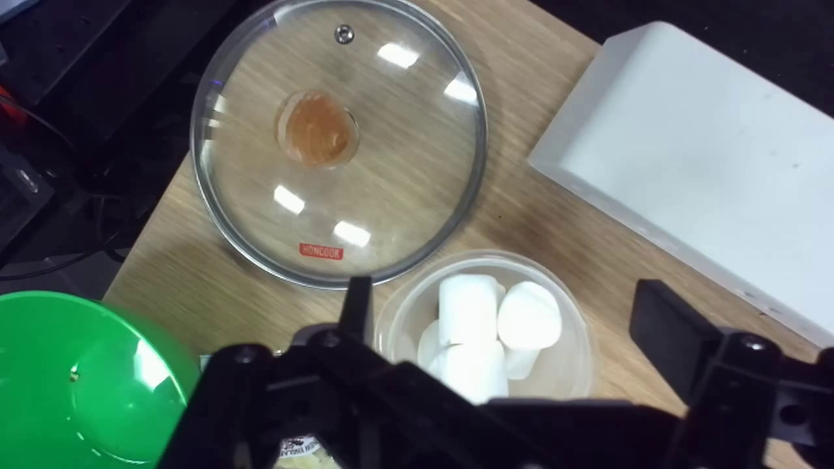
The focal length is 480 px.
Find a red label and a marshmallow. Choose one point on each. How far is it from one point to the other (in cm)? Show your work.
Red label: at (311, 249), depth ≈ 26.6 cm
Marshmallow: at (470, 292), depth ≈ 20.4 cm
Offset in the image plane ≈ 8.3 cm
Depth offset = 26.6 - 20.4 = 6.2 cm
Distance = sqrt(offset in the image plane^2 + depth offset^2) = sqrt(8.3^2 + 6.2^2) = 10.4 cm
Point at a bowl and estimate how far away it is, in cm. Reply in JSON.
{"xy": [560, 380], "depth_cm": 21.1}
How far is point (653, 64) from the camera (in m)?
0.20
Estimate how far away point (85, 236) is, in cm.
36.6
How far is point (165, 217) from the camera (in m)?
0.29
